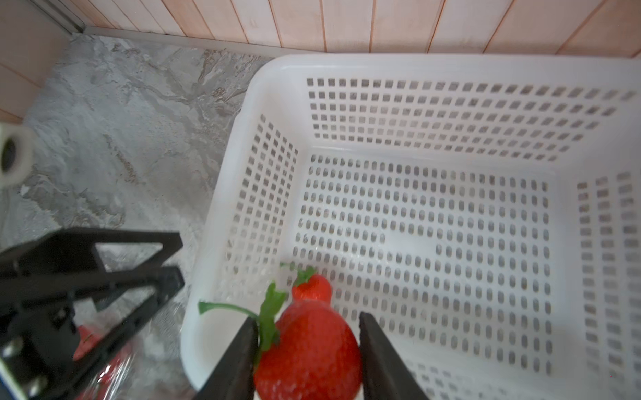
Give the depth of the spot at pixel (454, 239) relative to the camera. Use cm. 25 cm
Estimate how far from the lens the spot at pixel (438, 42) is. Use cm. 30 cm
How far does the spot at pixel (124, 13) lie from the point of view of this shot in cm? 40 cm
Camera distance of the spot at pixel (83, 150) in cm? 38 cm
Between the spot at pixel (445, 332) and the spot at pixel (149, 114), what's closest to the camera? the spot at pixel (445, 332)
